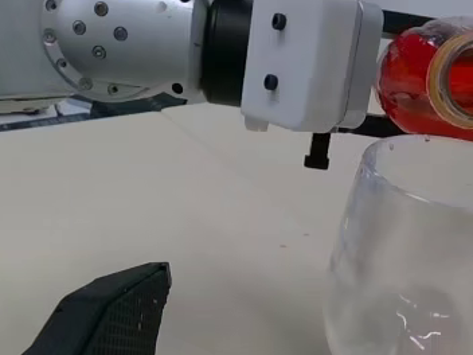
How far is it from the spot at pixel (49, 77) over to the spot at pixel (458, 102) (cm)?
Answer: They're about 17.6 centimeters apart.
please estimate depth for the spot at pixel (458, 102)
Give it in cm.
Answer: It's roughly 19.6 centimeters from the lens.
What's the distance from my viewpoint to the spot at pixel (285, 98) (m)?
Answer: Its depth is about 0.201 meters.
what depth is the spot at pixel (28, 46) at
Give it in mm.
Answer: Its depth is about 248 millimeters.
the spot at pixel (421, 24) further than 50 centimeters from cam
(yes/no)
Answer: no
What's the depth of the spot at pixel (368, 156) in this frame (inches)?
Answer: The spot at pixel (368, 156) sits about 7.3 inches away.
